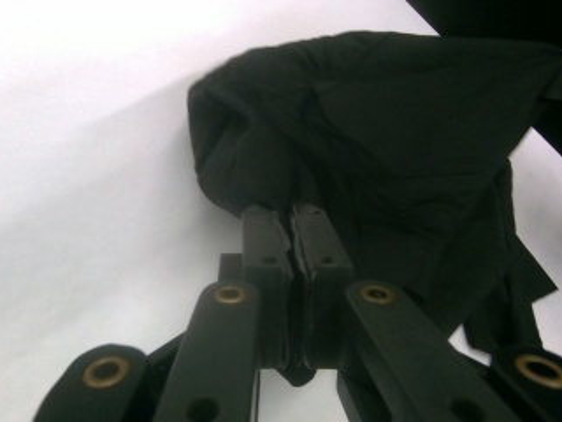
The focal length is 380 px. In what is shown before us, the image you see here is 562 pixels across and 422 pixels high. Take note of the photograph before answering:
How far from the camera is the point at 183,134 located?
23.4cm

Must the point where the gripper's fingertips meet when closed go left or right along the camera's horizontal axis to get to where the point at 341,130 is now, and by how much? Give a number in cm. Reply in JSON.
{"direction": "right", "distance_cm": 2.9}

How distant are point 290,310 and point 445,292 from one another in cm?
18.9

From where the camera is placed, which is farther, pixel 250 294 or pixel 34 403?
pixel 34 403

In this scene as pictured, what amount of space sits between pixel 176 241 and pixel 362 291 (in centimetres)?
14.4

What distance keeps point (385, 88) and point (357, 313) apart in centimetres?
14.0

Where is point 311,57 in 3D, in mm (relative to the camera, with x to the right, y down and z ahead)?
(14, -70, 174)

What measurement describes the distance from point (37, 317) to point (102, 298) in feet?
0.089

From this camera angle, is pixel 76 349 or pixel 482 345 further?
pixel 482 345

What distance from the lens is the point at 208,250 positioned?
205 mm

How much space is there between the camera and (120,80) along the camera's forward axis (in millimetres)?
230

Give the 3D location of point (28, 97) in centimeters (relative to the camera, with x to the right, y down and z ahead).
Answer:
(-13.8, -6.2, 19.6)

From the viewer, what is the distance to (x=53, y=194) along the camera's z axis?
0.179 m

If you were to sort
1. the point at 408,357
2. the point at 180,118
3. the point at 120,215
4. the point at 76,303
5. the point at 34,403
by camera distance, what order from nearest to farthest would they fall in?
1. the point at 408,357
2. the point at 34,403
3. the point at 76,303
4. the point at 120,215
5. the point at 180,118

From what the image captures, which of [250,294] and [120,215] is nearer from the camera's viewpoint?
[250,294]

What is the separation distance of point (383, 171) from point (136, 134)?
0.140 metres

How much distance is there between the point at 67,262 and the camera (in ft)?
0.552

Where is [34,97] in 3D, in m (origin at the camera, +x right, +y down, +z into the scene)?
(-0.136, -0.063, 0.197)

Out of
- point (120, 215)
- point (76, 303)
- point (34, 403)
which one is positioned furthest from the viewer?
point (120, 215)

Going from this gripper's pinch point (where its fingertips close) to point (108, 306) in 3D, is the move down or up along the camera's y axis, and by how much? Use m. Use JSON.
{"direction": "down", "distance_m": 0.037}

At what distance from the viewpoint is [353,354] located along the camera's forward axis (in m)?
0.072

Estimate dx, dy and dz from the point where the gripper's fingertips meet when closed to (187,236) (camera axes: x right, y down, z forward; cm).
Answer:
(-5.0, 0.6, 8.9)

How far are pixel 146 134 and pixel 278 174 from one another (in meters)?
0.111

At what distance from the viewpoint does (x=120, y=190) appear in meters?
0.197

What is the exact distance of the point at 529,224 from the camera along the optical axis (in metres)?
0.365

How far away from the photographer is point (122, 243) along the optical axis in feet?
0.605

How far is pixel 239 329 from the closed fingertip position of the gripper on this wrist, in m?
0.054
